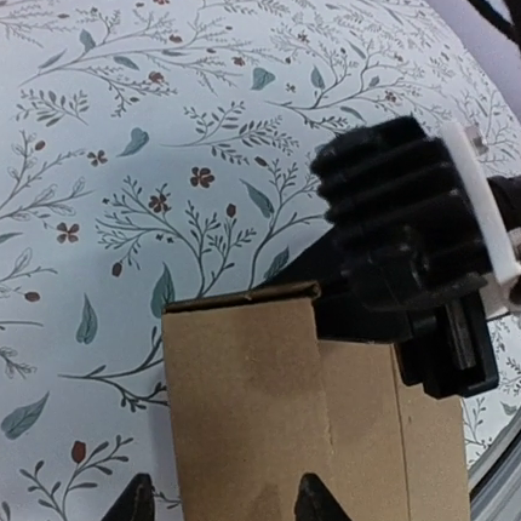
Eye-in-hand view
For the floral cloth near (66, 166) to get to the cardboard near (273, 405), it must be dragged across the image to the right.
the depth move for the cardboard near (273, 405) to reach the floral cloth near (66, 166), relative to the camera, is farther
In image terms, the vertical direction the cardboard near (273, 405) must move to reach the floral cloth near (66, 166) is up.
